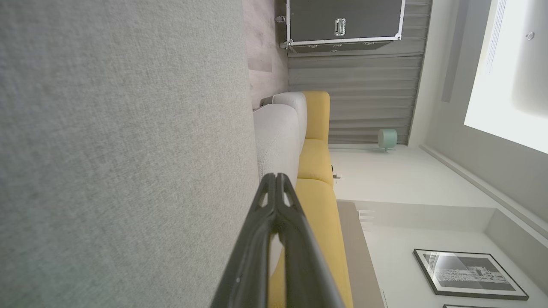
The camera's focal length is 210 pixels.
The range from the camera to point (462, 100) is 2.60 m.
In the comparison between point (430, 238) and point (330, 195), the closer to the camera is point (330, 195).
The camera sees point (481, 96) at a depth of 2.28 m.
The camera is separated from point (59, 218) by 0.09 m.
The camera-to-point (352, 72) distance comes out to 3.26 m.
